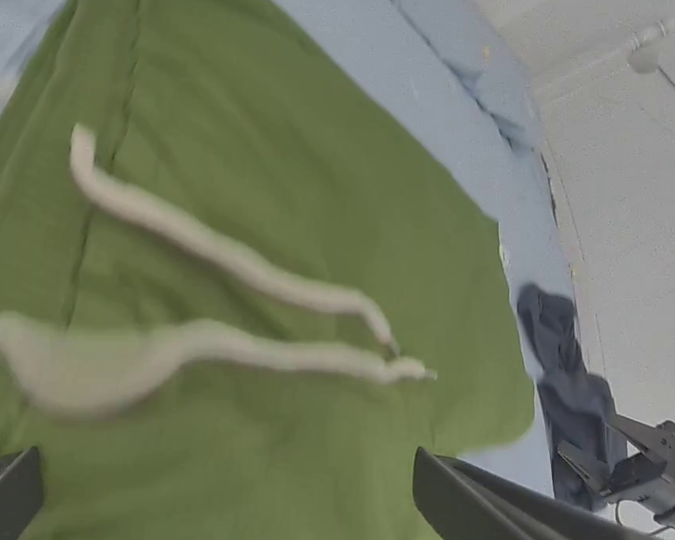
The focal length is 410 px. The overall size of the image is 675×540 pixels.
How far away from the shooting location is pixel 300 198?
20.4 cm

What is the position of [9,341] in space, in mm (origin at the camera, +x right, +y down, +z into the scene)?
(-79, 19, 79)

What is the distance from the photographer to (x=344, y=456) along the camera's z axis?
184mm

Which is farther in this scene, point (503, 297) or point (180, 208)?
point (503, 297)

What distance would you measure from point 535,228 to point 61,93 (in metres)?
0.831

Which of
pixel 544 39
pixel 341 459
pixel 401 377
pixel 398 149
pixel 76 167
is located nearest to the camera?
pixel 76 167

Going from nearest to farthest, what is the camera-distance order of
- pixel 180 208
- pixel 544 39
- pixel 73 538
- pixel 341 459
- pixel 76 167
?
pixel 73 538 → pixel 76 167 → pixel 180 208 → pixel 341 459 → pixel 544 39

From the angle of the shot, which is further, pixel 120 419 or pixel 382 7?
pixel 382 7

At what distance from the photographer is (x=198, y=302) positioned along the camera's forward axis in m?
0.133

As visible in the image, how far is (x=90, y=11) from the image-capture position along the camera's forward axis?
0.118 meters

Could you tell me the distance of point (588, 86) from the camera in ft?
3.758

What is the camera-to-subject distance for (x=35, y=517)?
7.1cm

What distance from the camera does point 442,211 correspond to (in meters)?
0.361

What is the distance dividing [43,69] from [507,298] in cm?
48.3

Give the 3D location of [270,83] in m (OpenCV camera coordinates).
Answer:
(-0.033, -0.100, 0.206)

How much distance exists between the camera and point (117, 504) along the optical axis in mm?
88

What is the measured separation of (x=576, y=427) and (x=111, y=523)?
58.1 cm

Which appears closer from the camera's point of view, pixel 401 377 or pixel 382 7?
pixel 401 377

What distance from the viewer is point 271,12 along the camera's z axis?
0.766 ft

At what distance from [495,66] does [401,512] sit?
76.3 cm

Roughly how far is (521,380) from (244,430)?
14.99 inches

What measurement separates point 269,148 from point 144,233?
0.089m

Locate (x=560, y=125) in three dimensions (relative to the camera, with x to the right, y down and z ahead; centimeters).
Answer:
(69.8, -42.5, 118.9)
